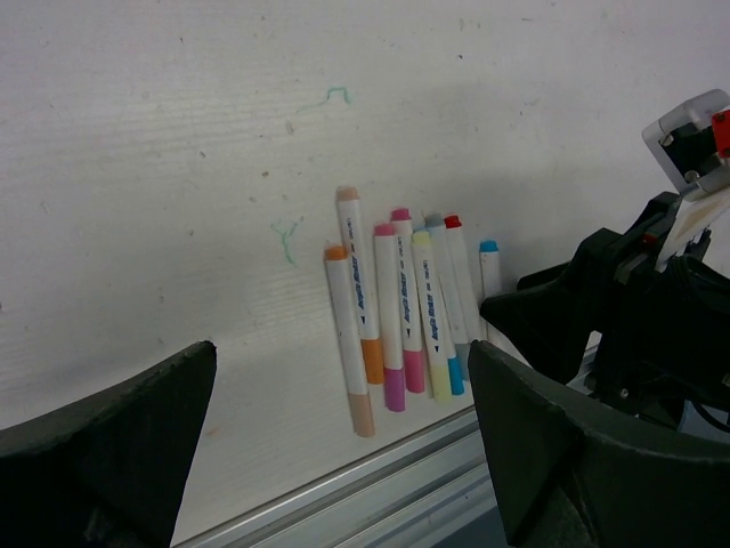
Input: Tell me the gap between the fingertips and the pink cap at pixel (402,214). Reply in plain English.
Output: roughly 15.0 centimetres
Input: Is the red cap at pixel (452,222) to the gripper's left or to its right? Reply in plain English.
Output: Going by the photo, right.
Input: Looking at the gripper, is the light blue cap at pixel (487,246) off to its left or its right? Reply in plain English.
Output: Right, as far as I can tell.
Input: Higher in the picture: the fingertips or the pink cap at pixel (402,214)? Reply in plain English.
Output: The pink cap at pixel (402,214) is higher in the picture.
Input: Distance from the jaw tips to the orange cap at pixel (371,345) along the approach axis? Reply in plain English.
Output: 7.2 centimetres or so.
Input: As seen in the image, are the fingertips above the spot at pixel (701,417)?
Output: Yes.
